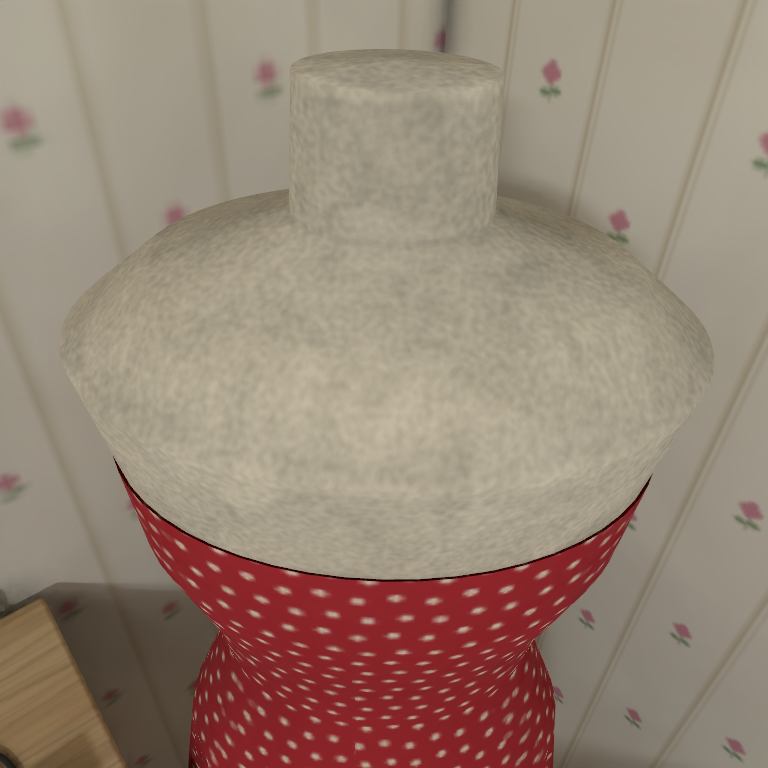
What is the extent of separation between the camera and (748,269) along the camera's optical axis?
25.82 inches

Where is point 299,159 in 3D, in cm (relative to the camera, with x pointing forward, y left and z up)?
(32.9, 4.1, 10.8)

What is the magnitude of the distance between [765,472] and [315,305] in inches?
24.11

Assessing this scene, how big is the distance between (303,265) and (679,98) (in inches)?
19.34

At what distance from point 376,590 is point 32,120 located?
1.667 feet

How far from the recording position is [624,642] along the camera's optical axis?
1.028m

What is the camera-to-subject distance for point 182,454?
1.043 feet

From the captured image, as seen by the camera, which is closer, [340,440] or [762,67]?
[340,440]

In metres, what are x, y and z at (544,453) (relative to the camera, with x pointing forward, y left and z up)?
(0.314, -0.074, -0.032)

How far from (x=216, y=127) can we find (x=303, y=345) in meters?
0.484

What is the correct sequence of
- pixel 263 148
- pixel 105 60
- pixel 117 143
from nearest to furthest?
pixel 105 60 < pixel 117 143 < pixel 263 148

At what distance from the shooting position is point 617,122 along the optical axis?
0.702 meters

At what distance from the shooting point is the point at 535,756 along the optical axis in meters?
0.644

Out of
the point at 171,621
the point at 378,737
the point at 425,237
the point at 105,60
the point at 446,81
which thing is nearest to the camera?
the point at 446,81

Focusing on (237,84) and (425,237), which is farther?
(237,84)

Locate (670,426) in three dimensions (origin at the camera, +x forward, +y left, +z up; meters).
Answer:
(0.341, -0.143, -0.021)

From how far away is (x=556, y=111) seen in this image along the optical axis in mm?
754

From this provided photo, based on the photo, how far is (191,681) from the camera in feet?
3.989

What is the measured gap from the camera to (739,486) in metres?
0.760

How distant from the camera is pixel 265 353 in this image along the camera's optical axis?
1.027ft

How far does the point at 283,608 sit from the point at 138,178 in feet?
1.570

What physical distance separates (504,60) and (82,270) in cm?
52.0

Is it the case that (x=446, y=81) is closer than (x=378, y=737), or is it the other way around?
(x=446, y=81)
